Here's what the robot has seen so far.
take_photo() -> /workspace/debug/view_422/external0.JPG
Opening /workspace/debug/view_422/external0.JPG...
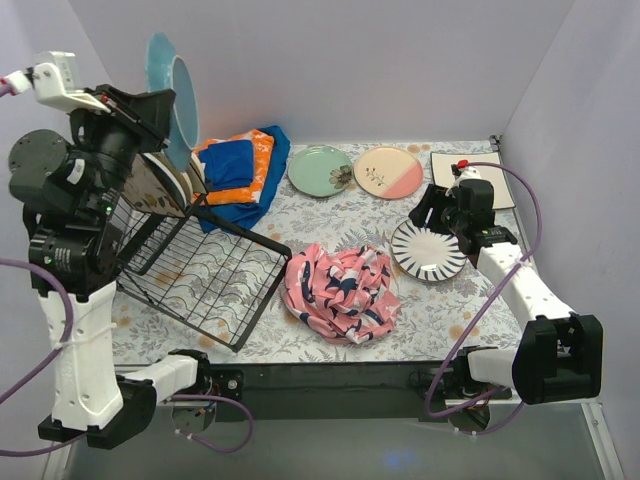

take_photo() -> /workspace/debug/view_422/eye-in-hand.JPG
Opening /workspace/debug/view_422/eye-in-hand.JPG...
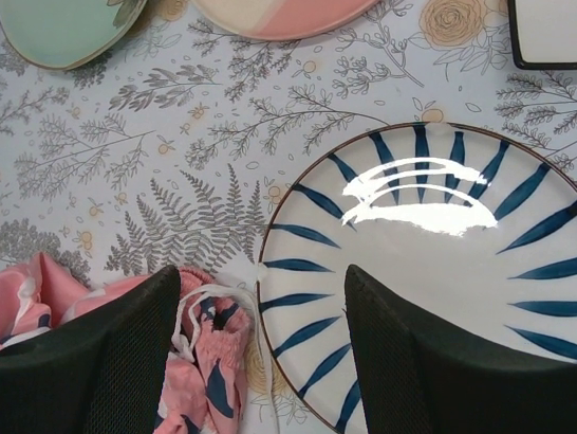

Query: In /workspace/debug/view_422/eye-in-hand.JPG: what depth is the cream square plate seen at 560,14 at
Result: ~8.9 in
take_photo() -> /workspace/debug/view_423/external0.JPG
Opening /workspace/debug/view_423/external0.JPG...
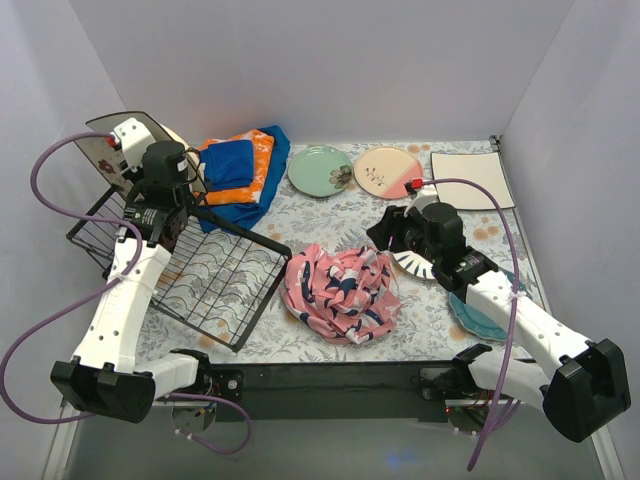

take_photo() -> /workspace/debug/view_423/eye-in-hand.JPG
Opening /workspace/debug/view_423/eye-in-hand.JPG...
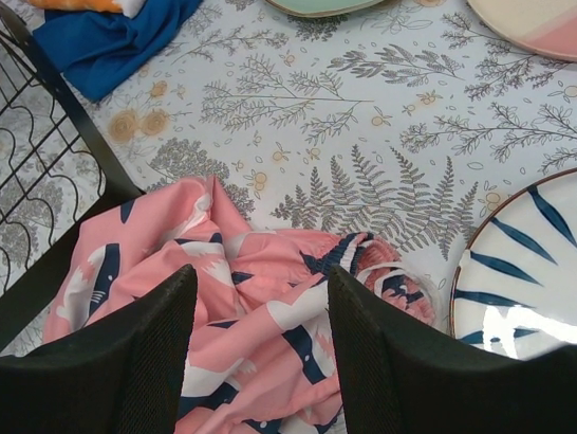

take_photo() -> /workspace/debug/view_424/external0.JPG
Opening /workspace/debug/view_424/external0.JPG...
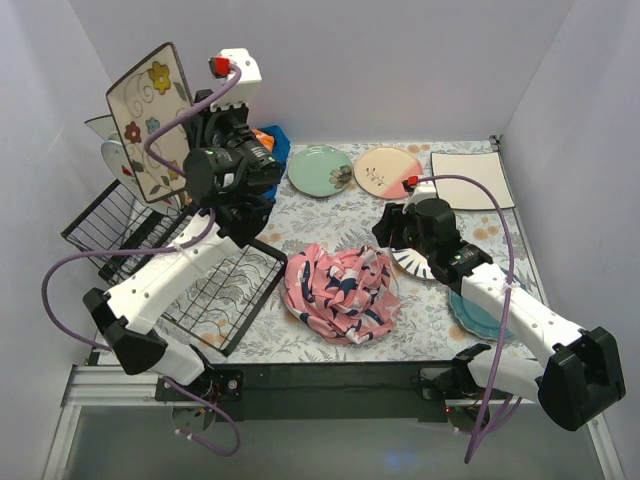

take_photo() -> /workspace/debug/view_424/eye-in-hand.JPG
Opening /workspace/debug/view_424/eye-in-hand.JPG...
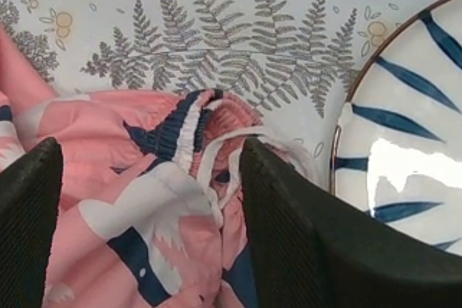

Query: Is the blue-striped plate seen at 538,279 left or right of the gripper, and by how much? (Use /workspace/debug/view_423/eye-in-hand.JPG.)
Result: 6.9 in to the right
